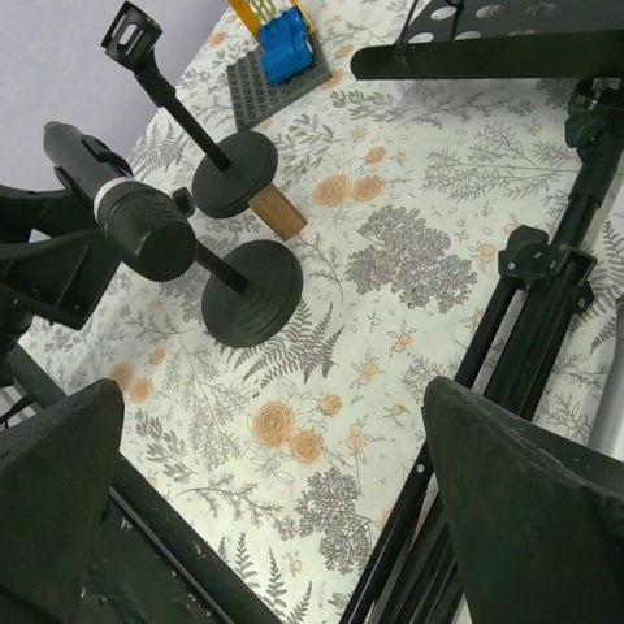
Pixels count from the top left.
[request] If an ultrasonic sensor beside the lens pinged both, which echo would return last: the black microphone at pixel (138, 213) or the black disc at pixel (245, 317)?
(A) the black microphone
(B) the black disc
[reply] (B) the black disc
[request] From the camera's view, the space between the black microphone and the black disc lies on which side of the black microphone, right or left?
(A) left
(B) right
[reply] (B) right
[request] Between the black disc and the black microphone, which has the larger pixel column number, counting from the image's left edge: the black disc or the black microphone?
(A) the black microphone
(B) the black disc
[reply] (B) the black disc
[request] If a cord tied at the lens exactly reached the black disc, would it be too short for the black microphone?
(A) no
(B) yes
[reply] (A) no
